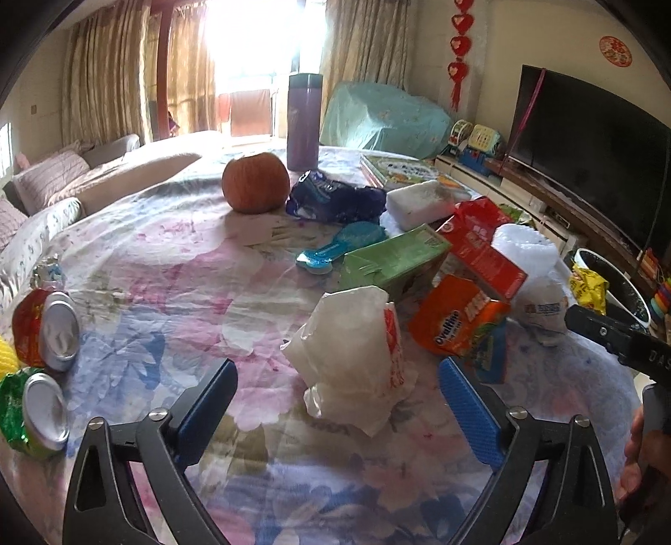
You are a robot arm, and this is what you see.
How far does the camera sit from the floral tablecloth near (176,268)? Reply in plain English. About 0.242 m from the camera.
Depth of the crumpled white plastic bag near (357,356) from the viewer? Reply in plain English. 0.122 m, roughly.
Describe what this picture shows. Two gripper jaws reach over a flowery cloth strewn with bags, wrappers, boxes, cans and a round reddish fruit, in a living room with a television and curtains.
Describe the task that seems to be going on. Hand-held grippers seem to be picking up or sorting items and litter on a table.
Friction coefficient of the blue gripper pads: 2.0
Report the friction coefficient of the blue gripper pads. The friction coefficient of the blue gripper pads is 2.0.
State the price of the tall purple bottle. Can't tell from the photo.
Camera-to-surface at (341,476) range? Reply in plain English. It's about 0.122 m away.
